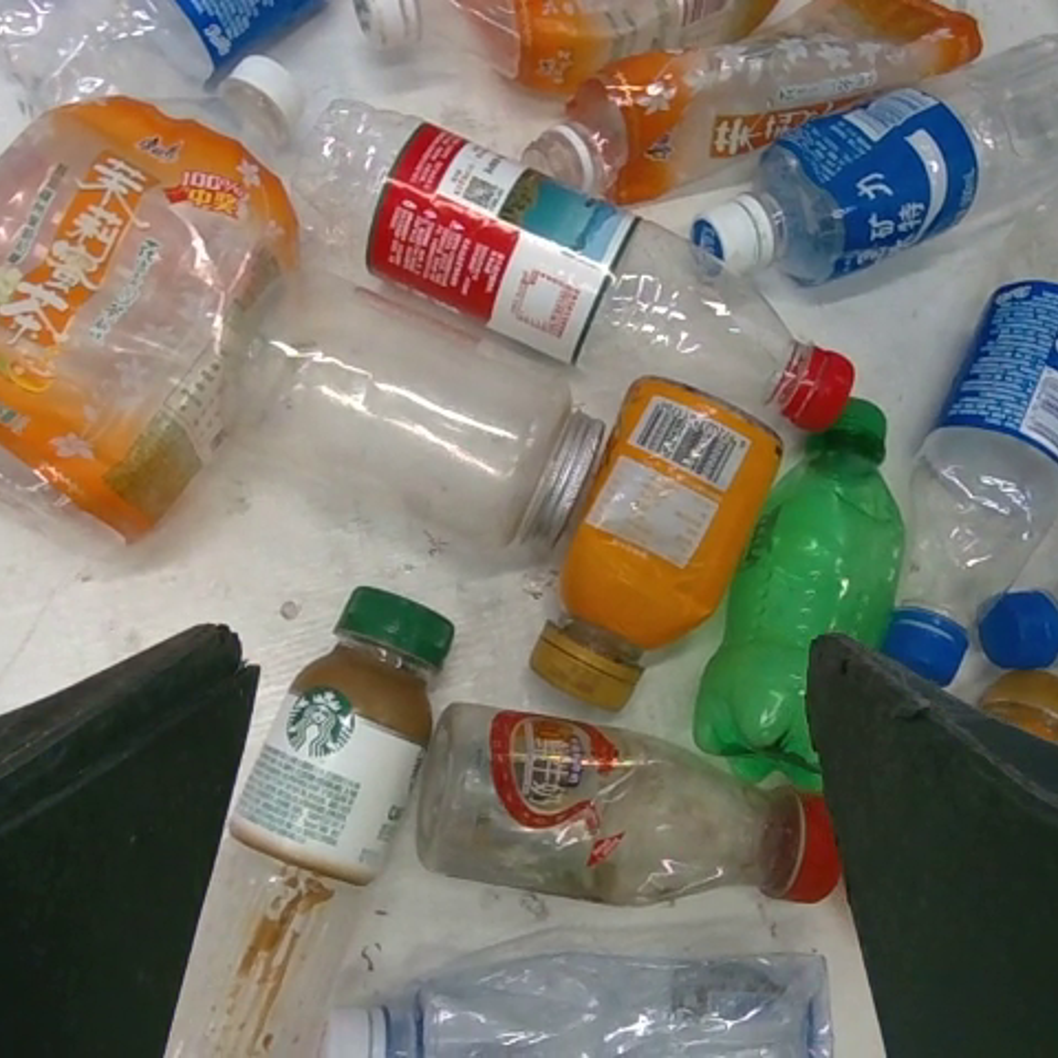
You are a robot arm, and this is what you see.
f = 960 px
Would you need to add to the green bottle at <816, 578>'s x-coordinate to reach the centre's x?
No

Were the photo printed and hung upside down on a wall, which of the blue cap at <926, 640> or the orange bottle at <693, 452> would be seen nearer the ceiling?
The blue cap

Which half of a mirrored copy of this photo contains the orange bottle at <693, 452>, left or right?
Left

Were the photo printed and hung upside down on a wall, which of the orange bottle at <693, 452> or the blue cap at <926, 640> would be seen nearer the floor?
The orange bottle

